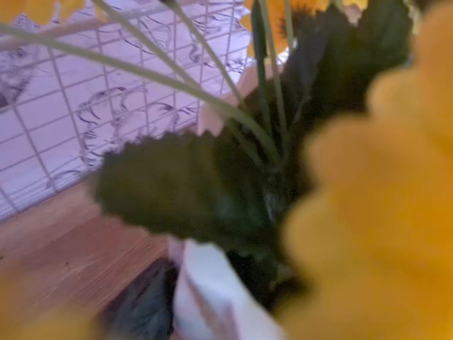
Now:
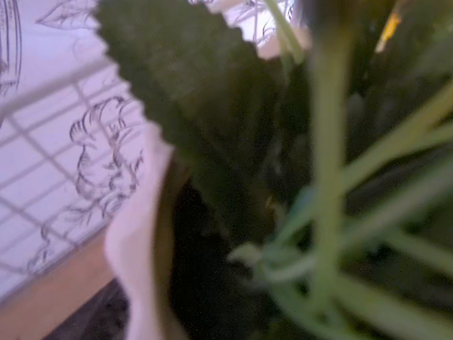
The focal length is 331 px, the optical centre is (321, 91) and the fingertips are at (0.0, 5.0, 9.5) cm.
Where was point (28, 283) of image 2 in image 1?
[48, 199]
